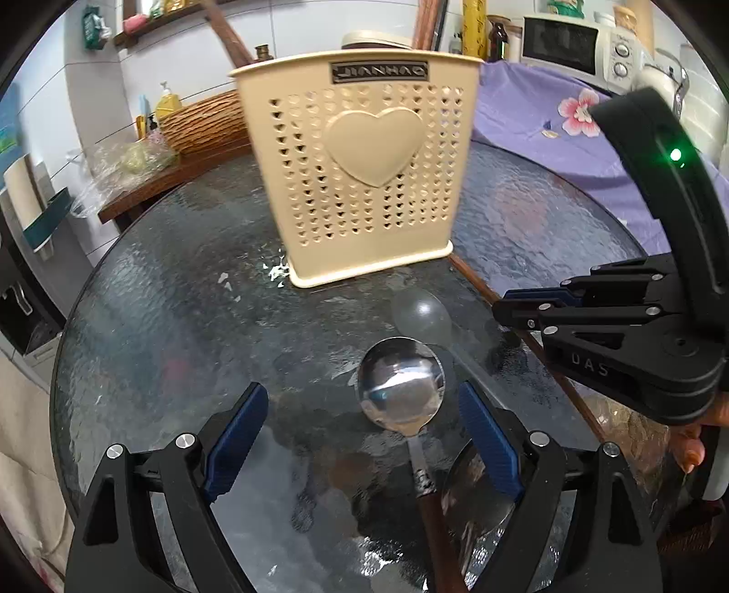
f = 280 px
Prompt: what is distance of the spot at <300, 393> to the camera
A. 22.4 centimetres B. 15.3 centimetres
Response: B

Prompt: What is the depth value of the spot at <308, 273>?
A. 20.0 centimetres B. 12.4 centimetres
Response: A

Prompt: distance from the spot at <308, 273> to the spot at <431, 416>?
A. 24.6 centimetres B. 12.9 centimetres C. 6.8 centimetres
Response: B

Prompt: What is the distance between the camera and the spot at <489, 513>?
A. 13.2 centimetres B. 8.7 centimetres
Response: B

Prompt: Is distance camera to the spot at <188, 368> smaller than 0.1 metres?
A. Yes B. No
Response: B

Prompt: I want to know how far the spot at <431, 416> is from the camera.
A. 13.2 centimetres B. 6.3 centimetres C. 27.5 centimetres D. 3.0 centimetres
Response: A

